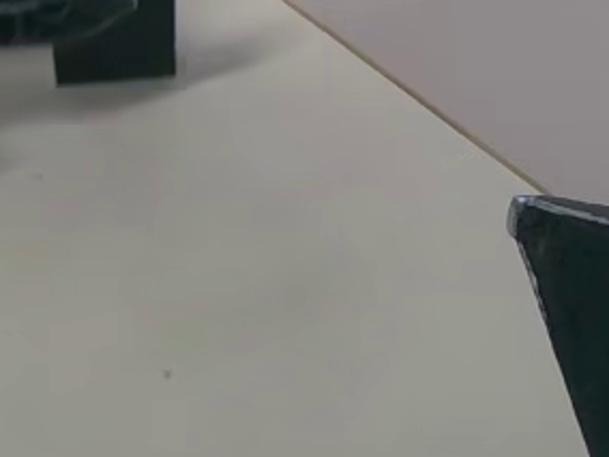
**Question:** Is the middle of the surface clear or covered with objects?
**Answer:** The middle of the surface is clear, with no objects on it.

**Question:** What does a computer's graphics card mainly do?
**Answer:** It mainly renders the images that are shown on the screen.

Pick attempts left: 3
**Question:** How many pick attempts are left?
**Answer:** There are 3 pick attempts left.

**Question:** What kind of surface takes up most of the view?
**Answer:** A plain, pale, off-white surface.

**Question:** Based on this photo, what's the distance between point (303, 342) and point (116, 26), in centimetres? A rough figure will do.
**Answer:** Roughly 13cm.

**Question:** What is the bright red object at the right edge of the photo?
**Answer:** The object at the right edge is not red; it is dark, nearly black, with a lighter worn edge.

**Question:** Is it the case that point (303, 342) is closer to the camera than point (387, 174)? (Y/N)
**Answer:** Y.

